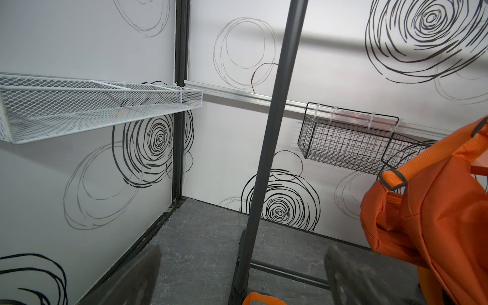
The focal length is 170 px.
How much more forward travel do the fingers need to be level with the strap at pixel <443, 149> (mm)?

189 mm

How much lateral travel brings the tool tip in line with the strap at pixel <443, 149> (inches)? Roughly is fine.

Right: 13 in

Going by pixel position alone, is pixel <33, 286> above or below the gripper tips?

Below

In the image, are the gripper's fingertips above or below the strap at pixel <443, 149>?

Below

